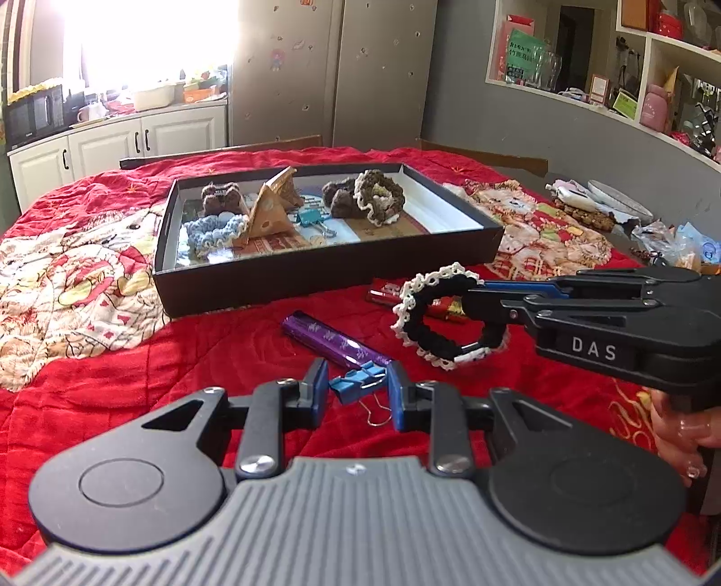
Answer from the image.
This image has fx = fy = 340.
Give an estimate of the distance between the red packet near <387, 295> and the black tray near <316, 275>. Best guess: 5.7 centimeters.
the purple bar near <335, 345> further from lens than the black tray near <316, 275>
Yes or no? No
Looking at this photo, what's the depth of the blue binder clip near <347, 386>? 13.1 centimeters.
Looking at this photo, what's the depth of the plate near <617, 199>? Close to 63.1 centimeters.
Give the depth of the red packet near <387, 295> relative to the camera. The depth is 26.0 centimeters.
